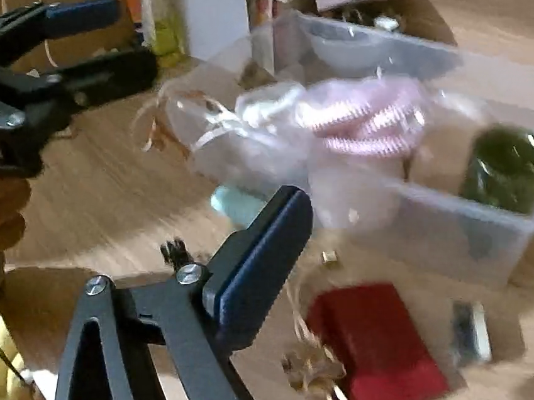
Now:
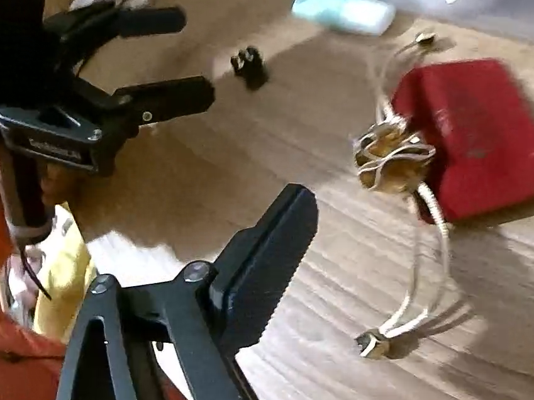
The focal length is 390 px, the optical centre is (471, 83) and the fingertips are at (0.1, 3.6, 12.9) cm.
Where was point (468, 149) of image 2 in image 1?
[370, 363]
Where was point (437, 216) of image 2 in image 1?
out of view
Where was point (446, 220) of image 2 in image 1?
out of view
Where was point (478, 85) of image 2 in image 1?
[376, 309]
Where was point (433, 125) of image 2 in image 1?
[342, 343]
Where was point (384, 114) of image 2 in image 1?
[302, 332]
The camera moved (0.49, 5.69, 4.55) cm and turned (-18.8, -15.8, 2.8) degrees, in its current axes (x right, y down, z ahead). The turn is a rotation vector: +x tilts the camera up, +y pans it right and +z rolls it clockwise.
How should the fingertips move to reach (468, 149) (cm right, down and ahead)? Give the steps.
Same point in image 1: (370, 363)
Lens distortion: too large to triangulate
Depth ≈ 14.6 cm
Right of the camera = (x - centre x) × depth / focal length = (468 - 471) × 14.6 / 390 = -0.1 cm
Down from the camera = (y - centre y) × depth / focal length = (149 - 83) × 14.6 / 390 = 2.5 cm
From the fingertips = (right, down, depth) - fingertips = (-0.1, 2.5, 14.6) - (0.1, 3.6, 12.9) = (-0.2, -1.1, 1.7) cm
Between the fingers? no
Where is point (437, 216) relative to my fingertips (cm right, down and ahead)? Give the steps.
Same point in image 1: out of view, so can't triangulate
Depth ≈ 13.1 cm
Right of the camera ≈ -1.2 cm
Down from the camera ≈ 4.7 cm
From the fingertips = (right, down, depth) - fingertips = (-1.2, 4.7, 13.1) - (0.1, 3.6, 12.9) = (-1.3, 1.1, 0.2) cm
Between the fingers? maybe
